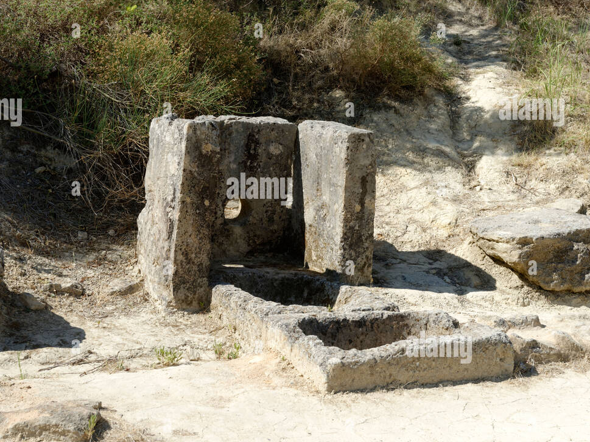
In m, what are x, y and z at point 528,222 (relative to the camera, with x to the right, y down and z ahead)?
(2.21, 0.02, 7.40)

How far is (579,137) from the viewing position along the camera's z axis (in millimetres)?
9590

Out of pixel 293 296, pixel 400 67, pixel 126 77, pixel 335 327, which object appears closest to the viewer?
pixel 335 327

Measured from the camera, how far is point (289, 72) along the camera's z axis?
10889mm

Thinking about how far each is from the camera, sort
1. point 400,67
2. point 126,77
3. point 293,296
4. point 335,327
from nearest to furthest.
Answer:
point 335,327, point 293,296, point 126,77, point 400,67

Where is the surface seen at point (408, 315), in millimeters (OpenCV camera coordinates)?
(799, 663, 5437)

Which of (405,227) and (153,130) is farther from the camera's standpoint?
(405,227)

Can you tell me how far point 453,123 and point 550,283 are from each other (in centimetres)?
386

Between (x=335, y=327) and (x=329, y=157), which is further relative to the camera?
(x=329, y=157)

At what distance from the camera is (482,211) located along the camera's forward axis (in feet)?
28.1

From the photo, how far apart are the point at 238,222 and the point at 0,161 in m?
2.72

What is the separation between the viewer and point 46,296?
21.3 feet

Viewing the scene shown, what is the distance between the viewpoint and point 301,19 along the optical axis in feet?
36.5

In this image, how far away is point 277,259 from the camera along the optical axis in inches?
292

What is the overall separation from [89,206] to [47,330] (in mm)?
2390

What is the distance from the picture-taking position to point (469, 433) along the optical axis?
410cm

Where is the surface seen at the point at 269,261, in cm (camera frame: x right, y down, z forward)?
(-24, 39, 727)

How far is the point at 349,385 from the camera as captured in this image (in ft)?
15.1

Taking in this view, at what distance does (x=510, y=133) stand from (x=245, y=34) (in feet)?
12.4

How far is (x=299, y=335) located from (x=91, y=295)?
250 cm

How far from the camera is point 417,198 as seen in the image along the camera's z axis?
9.02 metres

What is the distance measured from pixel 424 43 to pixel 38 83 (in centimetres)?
584

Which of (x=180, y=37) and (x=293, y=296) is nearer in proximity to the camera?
(x=293, y=296)
